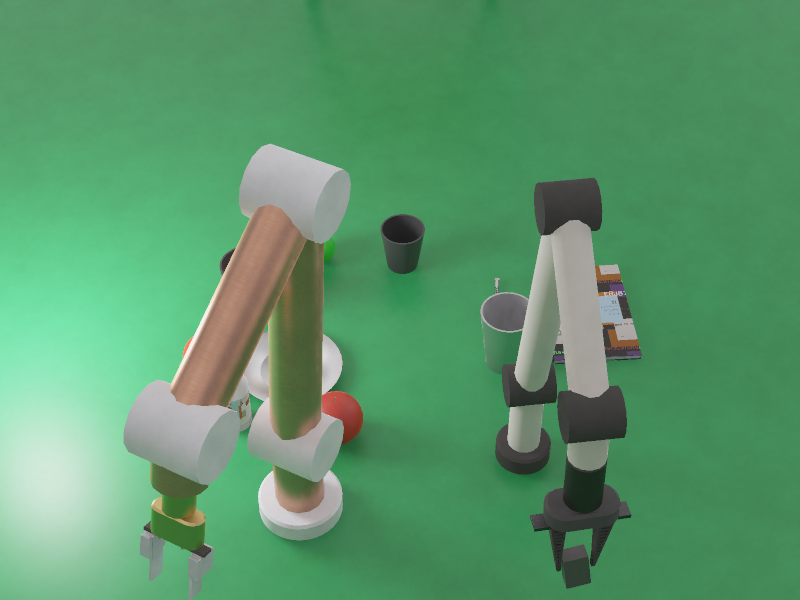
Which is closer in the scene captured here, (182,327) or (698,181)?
(182,327)

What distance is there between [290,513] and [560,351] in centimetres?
53.7

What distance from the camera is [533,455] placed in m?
2.176

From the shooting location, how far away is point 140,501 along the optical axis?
215.9cm

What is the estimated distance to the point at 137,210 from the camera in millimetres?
2605

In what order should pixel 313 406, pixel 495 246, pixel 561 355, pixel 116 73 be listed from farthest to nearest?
1. pixel 116 73
2. pixel 495 246
3. pixel 561 355
4. pixel 313 406

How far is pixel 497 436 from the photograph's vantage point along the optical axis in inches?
86.79

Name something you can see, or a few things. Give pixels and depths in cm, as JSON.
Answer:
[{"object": "block", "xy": [575, 566], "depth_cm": 187.7}]

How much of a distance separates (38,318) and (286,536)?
62.1 centimetres

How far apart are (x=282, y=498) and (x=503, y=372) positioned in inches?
14.40

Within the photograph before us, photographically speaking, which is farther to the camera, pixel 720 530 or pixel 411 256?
pixel 411 256

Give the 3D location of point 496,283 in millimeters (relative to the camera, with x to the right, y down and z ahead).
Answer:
(163, -28, 2468)

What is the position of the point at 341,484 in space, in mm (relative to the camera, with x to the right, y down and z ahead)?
(-87, 276, 2182)

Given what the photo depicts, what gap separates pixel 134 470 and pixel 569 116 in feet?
3.665

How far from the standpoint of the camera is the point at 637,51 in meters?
2.939

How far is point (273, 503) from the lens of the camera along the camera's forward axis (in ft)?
6.936

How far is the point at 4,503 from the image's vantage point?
215.6cm

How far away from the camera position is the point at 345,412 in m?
2.187
